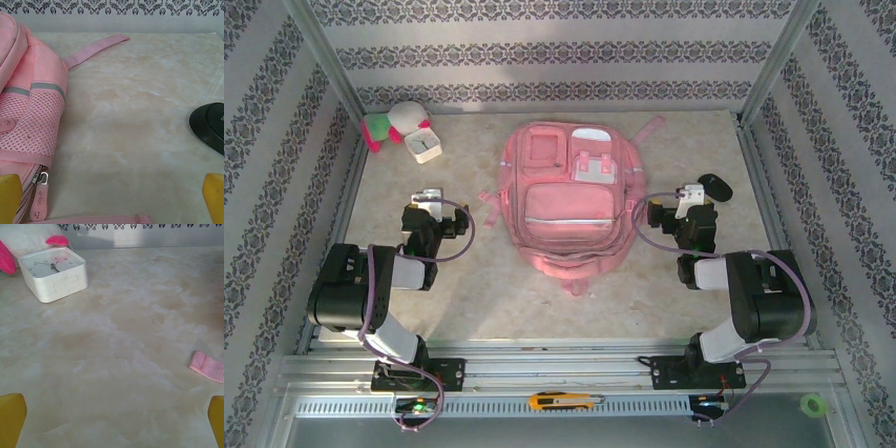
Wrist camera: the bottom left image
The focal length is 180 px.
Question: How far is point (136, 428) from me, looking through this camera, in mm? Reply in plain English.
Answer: The camera is 151 millimeters from point (136, 428).

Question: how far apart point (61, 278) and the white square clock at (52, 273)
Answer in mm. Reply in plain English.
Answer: About 17 millimeters apart.

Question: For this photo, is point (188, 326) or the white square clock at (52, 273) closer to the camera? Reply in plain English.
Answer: Should be point (188, 326).

